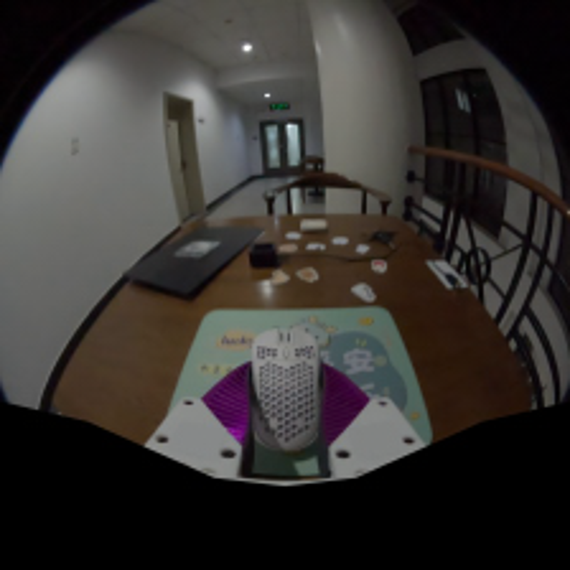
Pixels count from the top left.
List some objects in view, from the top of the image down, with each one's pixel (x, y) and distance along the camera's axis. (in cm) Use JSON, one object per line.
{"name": "wooden chair", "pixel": [314, 179], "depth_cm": 123.9}
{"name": "sticker", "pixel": [194, 250], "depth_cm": 48.7}
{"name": "small black box", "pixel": [260, 255], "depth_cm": 41.3}
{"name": "black laptop", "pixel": [184, 265], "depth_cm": 42.8}
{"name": "sticker", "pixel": [377, 265], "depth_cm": 40.8}
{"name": "sticker", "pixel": [306, 273], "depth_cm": 40.1}
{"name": "sticker", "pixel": [278, 276], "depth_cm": 39.9}
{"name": "sticker", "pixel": [362, 291], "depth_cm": 34.6}
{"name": "sticker", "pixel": [232, 339], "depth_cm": 27.6}
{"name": "green mouse pad", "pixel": [365, 344], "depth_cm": 25.4}

